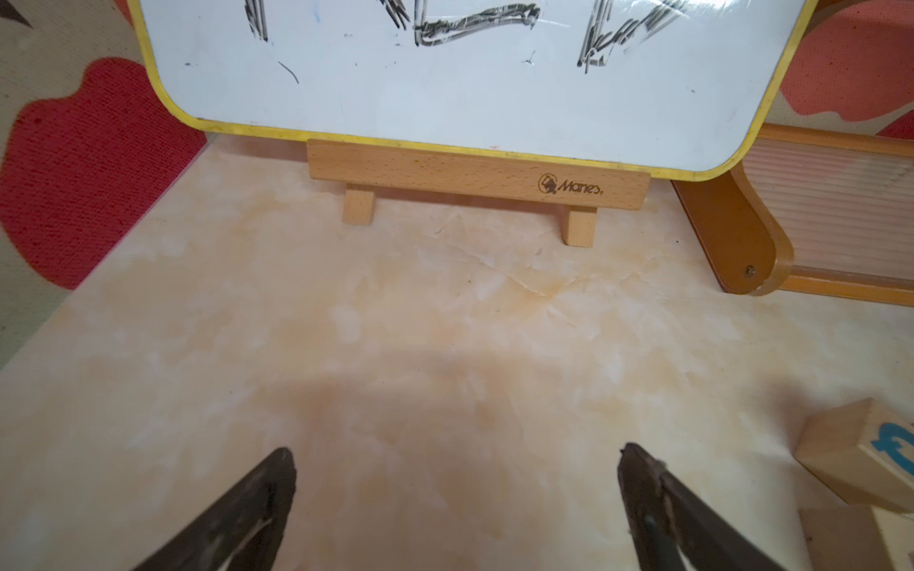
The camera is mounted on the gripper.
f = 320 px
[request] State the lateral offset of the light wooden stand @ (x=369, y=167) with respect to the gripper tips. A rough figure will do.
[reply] 5cm to the left
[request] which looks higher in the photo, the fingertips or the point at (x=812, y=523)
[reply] the fingertips
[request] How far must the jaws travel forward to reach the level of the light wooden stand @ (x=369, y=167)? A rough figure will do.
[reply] 12cm
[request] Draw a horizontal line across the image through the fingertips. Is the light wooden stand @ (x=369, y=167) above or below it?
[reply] above
